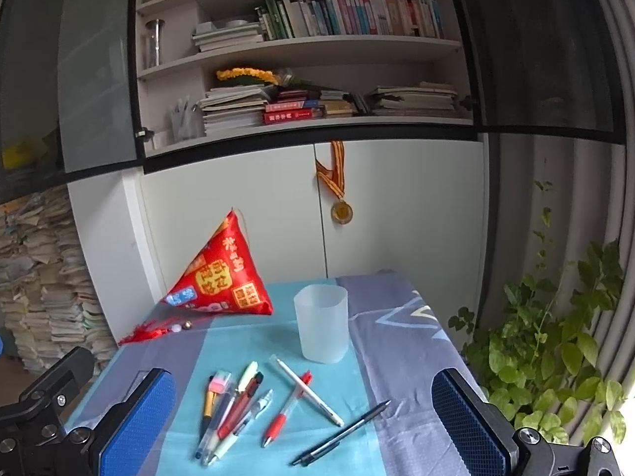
Longest visible extent of the frosted cup in cm? Tell me briefly.
Best guess, 11.6 cm.
Let's figure out how wide the frosted cup is. Measure in cm. Tell me briefly.
Around 7.0 cm, I'd say.
Which one is more in the foreground, the white pen near x=311, y=395 or the plant? Tell me briefly.
Should be the white pen.
